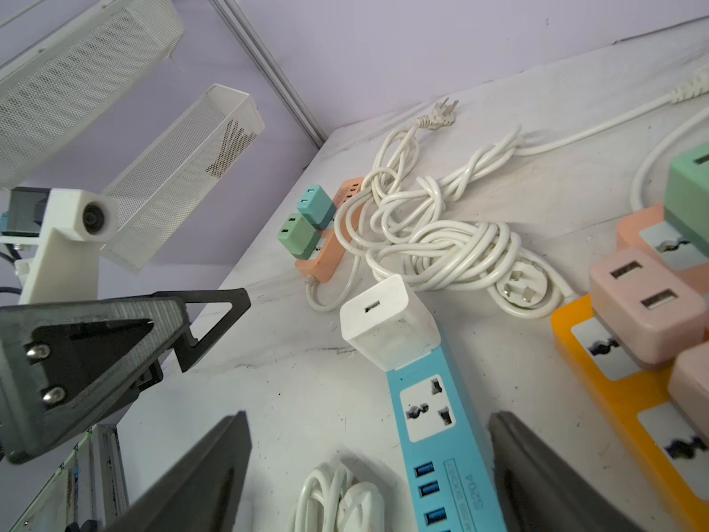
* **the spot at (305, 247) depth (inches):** 16
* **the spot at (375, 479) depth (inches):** 9
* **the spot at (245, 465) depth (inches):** 4
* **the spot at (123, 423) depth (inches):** 20
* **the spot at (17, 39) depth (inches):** 17
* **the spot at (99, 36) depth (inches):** 16
